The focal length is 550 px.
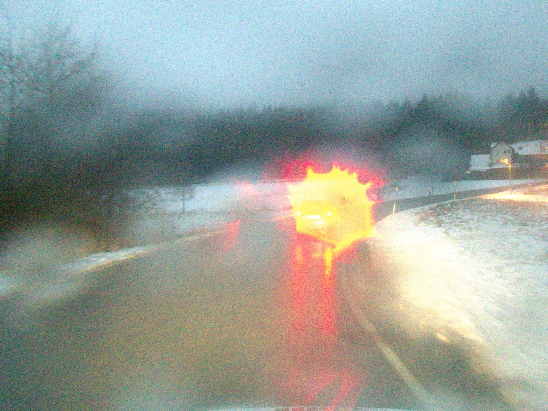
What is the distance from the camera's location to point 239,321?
23.6ft

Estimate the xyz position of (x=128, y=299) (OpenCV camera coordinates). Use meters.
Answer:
(-2.27, 1.40, 8.72)

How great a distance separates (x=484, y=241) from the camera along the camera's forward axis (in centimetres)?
1823

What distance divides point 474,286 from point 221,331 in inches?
235

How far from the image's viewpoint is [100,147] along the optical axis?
23707mm

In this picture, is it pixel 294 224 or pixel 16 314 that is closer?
pixel 16 314

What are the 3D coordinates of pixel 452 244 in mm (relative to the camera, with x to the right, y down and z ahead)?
(5979, 1246, 18327)

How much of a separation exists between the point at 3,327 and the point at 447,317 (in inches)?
220

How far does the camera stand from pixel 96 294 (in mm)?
9058

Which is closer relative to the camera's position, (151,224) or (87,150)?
(151,224)

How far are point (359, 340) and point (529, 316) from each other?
3.08 meters

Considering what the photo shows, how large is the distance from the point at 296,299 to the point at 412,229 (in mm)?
18896

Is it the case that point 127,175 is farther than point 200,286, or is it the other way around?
point 127,175

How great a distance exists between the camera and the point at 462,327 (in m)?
6.83

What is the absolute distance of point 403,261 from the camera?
48.1 feet

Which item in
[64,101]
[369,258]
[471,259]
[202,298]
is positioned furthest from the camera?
[64,101]

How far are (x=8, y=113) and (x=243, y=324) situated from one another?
22.9 m

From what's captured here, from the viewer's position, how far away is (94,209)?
19385 millimetres

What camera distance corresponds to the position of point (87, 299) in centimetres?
875

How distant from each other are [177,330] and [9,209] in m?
10.4

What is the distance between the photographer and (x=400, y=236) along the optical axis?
2382 centimetres

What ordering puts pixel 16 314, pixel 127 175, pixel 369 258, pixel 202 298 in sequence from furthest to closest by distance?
1. pixel 127 175
2. pixel 369 258
3. pixel 202 298
4. pixel 16 314

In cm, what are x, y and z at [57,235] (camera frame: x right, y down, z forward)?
(-615, 80, 1586)
